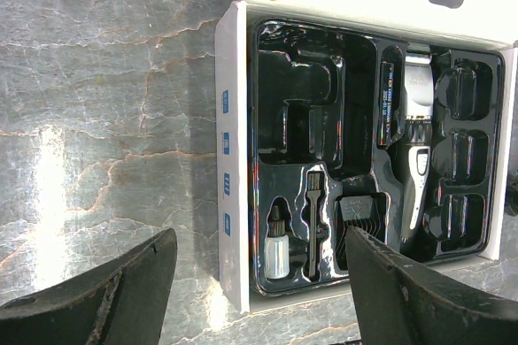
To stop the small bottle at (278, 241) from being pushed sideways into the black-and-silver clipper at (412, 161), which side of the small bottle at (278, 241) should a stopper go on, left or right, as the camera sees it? right
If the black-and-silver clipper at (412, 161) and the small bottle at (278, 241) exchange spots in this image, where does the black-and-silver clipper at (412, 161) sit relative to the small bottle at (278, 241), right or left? left
